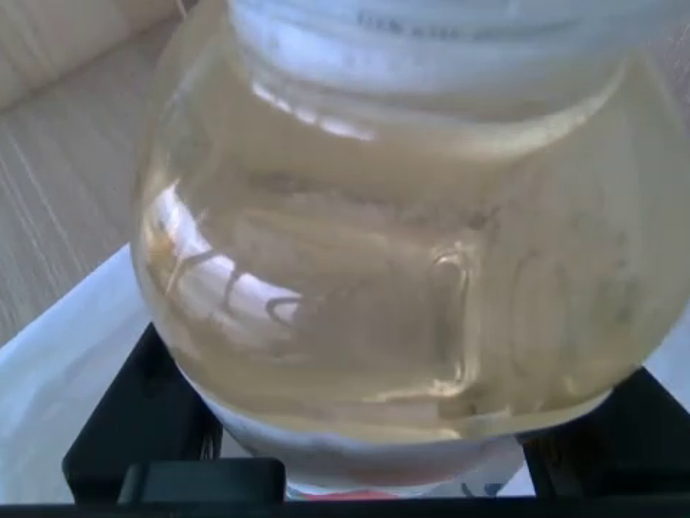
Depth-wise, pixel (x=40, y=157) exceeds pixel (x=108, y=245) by 0.053 metres.
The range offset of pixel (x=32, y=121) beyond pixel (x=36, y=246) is 0.077 metres.
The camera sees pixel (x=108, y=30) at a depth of 0.417 metres.
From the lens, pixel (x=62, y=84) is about 0.422 metres away.
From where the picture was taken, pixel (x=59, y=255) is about 0.315 metres away.
